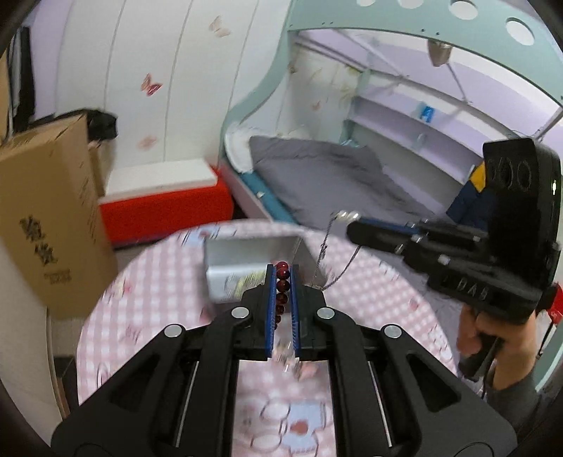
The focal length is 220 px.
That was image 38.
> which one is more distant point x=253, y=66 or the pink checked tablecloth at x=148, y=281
point x=253, y=66
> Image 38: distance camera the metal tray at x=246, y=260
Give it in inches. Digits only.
12.4
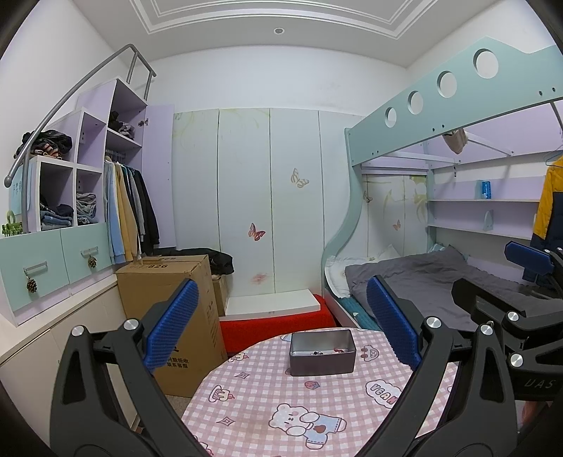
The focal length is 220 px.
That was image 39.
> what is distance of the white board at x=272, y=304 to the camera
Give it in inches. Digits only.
55.4
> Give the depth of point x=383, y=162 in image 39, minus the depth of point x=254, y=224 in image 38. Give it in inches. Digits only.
48.6
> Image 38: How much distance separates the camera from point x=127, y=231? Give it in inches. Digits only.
36.6
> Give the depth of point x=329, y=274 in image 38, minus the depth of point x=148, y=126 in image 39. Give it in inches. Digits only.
-38.1
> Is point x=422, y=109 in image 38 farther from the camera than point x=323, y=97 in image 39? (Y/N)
N
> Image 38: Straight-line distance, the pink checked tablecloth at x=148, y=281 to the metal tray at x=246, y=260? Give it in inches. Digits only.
5.9
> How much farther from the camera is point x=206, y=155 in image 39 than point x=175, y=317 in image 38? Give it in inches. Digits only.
49.9
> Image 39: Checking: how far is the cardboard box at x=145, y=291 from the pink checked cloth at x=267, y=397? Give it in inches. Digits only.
30.1
